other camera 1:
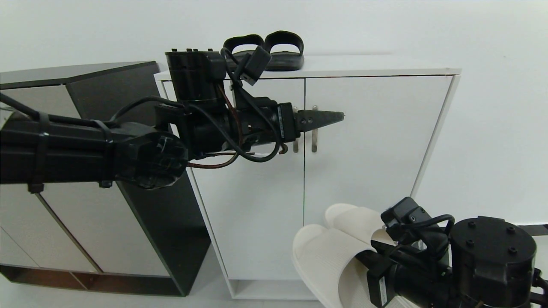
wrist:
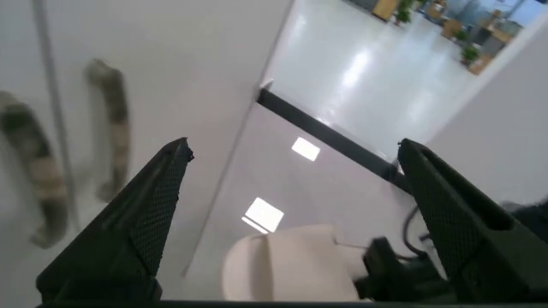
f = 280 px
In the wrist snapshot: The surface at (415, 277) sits 28.2 cm from the camera.
